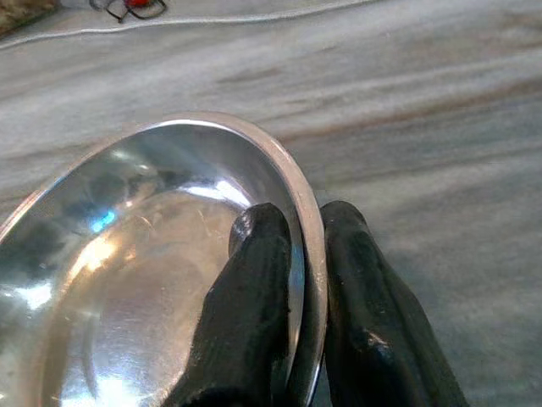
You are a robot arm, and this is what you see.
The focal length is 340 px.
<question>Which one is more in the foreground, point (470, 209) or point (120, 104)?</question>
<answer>point (470, 209)</answer>
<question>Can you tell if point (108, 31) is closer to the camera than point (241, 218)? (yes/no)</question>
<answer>no</answer>
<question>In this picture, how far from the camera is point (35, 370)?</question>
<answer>0.134m</answer>
